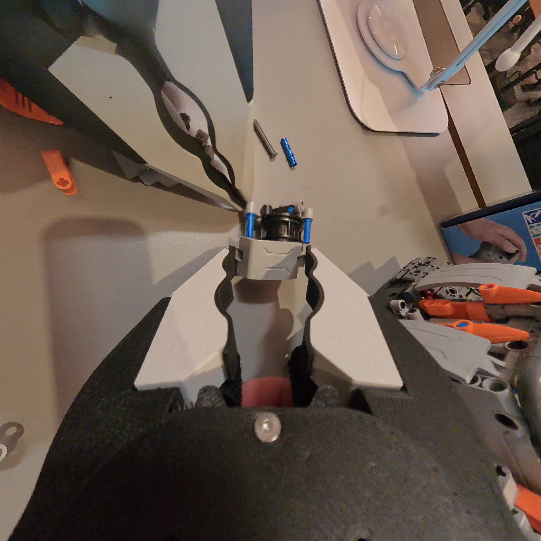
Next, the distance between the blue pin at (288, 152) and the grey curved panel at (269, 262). about 103 millimeters
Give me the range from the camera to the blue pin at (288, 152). about 183 millimeters
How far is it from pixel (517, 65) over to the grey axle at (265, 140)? about 3641 millimeters
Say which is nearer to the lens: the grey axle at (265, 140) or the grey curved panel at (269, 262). the grey curved panel
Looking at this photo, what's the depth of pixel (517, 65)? about 2189 millimeters
